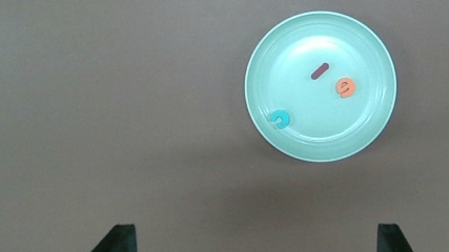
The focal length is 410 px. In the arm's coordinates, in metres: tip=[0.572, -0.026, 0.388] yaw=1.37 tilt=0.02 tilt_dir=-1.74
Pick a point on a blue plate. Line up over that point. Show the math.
Blue plate: at (321, 85)
Where the gripper would land: (281, 99)
Gap right in the picture ≈ 0.053 m
Gap up in the picture ≈ 0.018 m
Picture right, in the arm's axes = (cos(yaw), sin(yaw)) = (cos(1.37), sin(1.37)) = (0.199, 0.980)
Picture up, in the arm's axes = (-sin(yaw), cos(yaw)) = (-0.980, 0.199)
Move = gap right * picture right + gap up * picture up = 0.053 * (0.199, 0.980) + 0.018 * (-0.980, 0.199) = (-0.007, 0.056) m
Goal = tip + move = (0.572, -0.026) + (-0.007, 0.056) = (0.565, 0.030) m
Distance to move = sqrt((-0.007)^2 + 0.056^2) = 0.056 m
Lined up already (within 0.02 m)? 0.056 >= 0.02, so no
